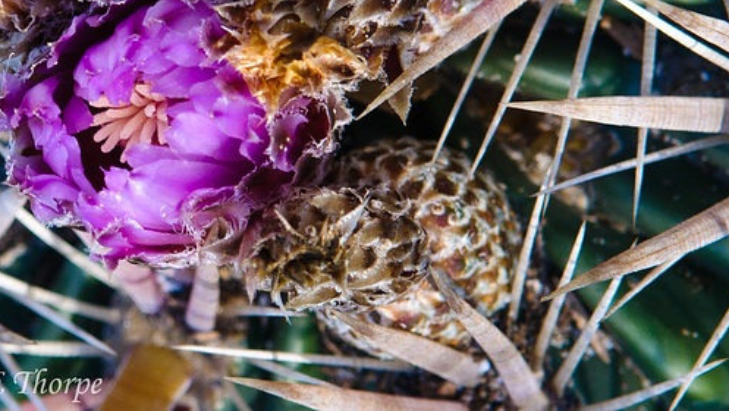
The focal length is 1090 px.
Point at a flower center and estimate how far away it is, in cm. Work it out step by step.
Location: (132, 121)
Endpoints: (94, 135), (166, 106)
Apparent span = sqrt((166 - 94)^2 + (135 - 106)^2) = 78 px
Physical span: about 1.1 cm
Distance from the camera = focal length * physical span / apparent span = 1090 * 1.1 / 78 = 15.4 cm
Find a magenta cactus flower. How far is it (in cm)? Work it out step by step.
Location: (151, 124)
Endpoints: (40, 50), (269, 197)
Apparent span = sqrt((269 - 40)^2 + (197 - 50)^2) = 272 px
Physical span: about 3.6 cm
Distance from the camera = focal length * physical span / apparent span = 1090 * 3.6 / 272 = 14.4 cm
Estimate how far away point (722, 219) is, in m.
0.146
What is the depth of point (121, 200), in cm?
14.1
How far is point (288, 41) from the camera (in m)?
0.135
